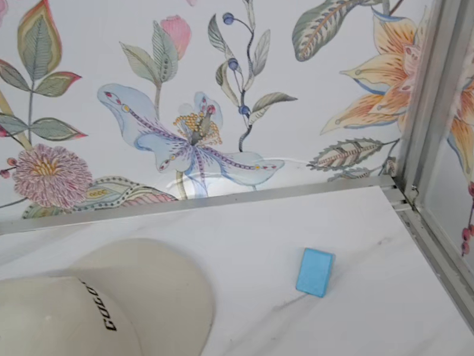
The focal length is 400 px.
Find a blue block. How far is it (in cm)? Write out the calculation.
Location: (316, 265)
Opposite edges: (309, 293), (320, 251)
Span in the image = √((320 − 309)² + (293 − 251)²) = 43 px
True span ≈ 4.0 cm
Distance = focal length × true span ÷ span in the image = 400 × 4.0 ÷ 43 = 37.2 cm
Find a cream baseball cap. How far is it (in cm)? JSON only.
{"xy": [98, 332], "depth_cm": 29.0}
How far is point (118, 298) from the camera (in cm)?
38.7
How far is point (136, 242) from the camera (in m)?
0.44
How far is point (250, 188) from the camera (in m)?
0.55
